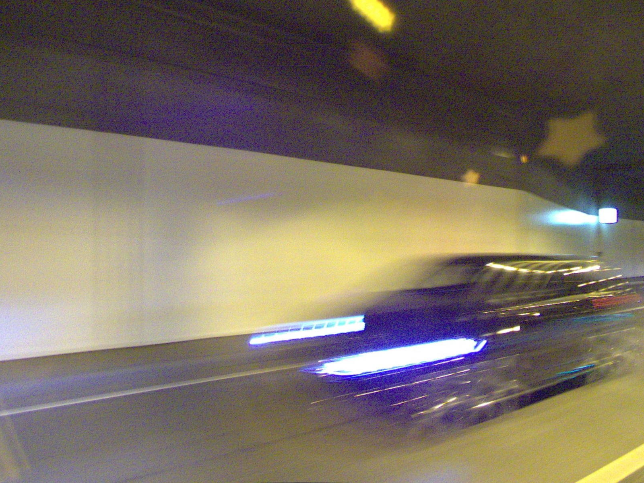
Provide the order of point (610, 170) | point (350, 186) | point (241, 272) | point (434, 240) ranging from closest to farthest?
point (241, 272) < point (350, 186) < point (434, 240) < point (610, 170)

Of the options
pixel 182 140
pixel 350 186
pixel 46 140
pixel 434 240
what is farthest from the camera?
pixel 434 240

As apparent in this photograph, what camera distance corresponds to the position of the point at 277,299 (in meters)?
6.44

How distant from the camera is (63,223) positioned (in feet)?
15.7

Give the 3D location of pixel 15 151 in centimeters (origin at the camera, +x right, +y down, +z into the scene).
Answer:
(-361, -102, 453)

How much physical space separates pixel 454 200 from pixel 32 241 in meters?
7.78

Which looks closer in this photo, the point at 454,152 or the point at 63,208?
the point at 63,208

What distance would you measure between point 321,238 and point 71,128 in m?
3.98

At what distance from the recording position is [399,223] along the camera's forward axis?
8.01 metres

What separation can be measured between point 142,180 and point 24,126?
1.42 meters

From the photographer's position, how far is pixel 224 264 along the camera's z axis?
19.5 ft

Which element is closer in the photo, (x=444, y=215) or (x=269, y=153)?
(x=269, y=153)

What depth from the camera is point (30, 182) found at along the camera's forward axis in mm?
4606

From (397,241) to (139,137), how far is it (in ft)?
16.3

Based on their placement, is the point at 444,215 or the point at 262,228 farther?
the point at 444,215

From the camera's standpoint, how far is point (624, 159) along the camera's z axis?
56.5 feet

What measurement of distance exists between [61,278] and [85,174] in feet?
4.19

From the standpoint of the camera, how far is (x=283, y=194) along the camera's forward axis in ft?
21.4

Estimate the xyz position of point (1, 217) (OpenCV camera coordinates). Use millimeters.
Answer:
(-3735, -264, 4460)

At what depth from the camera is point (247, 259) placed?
6154 millimetres

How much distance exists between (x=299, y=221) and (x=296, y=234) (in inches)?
8.8

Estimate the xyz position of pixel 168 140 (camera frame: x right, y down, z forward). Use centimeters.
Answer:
(-217, -137, 550)

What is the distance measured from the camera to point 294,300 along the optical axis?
6.61 metres
